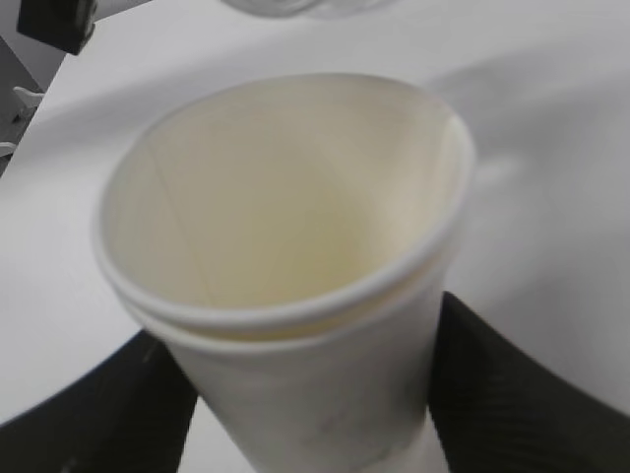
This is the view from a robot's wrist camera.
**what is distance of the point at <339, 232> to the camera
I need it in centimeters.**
I'd estimate 14.2 cm.

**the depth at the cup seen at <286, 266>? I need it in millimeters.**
I'd say 150 mm.

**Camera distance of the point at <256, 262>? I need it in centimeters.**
Approximately 14.4 cm.

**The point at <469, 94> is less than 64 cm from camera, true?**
yep

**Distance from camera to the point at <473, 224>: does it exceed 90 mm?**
yep

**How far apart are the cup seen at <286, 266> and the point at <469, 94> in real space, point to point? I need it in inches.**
Somewhere around 7.7 in.

